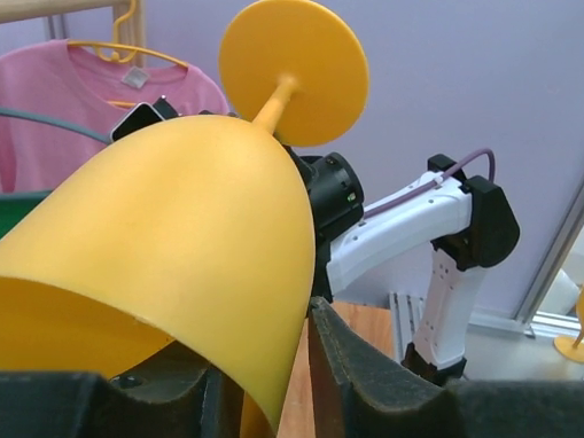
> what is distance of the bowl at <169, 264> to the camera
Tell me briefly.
Depth: 9.8 centimetres.
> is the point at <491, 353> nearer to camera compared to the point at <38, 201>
No
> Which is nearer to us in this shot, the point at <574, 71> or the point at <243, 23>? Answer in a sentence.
The point at <243, 23> is in front.
